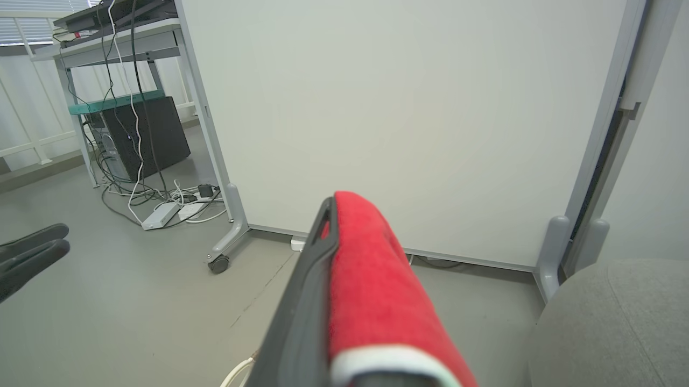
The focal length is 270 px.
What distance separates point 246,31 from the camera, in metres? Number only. 0.648
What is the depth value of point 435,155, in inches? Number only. 24.9
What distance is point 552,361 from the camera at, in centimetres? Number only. 35.2
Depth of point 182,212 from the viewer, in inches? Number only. 48.0
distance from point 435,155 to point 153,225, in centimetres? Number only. 118.6
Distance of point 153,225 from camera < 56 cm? no
